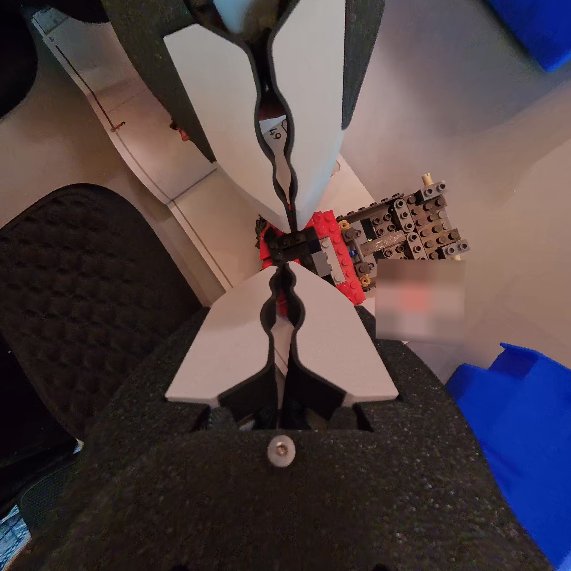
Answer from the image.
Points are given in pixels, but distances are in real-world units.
[INFO] point-to-point distance the spot at [148, 6]–the spot at [150, 317]: 15.0 cm
[INFO] point-to-point distance the spot at [217, 11]–the spot at [270, 272]: 10.2 cm
[INFO] point-to-point distance the spot at [469, 143]–the spot at [419, 228]: 7.7 cm
[INFO] the spot at [217, 11] distance to camera: 9.0 cm
[INFO] sensor-to-spot at [259, 535] distance: 3.9 cm
[INFO] the spot at [270, 272] camera distance: 11.6 cm
